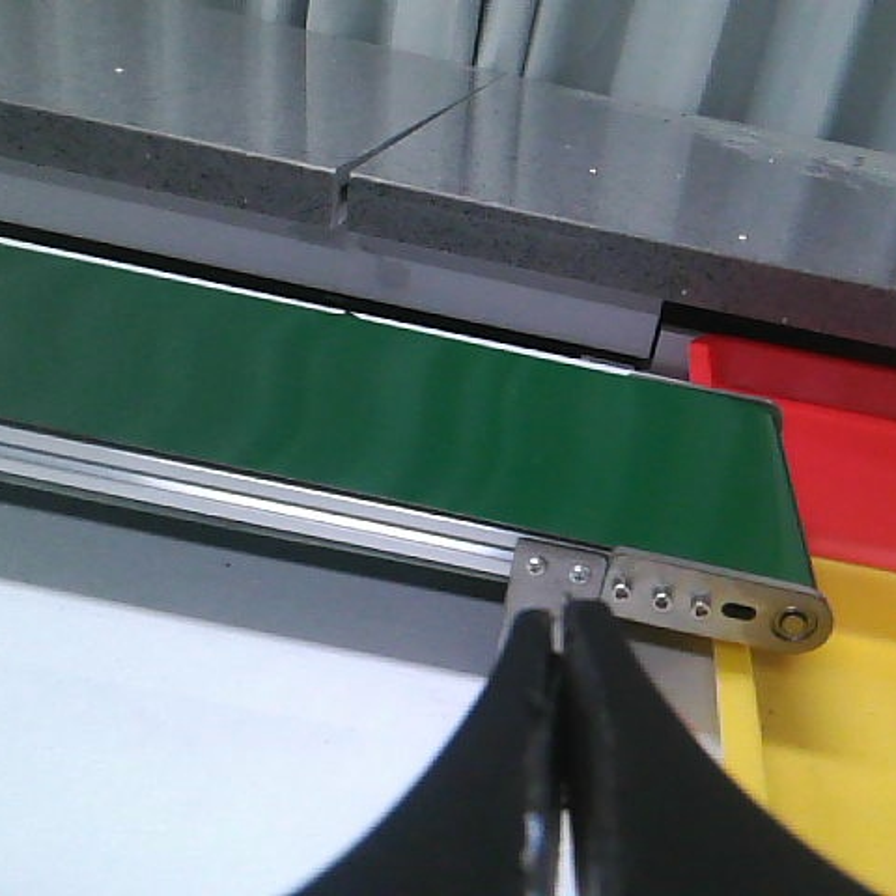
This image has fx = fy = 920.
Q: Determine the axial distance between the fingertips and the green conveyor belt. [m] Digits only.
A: 0.271
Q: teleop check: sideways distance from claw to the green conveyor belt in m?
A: 0.199 to the left
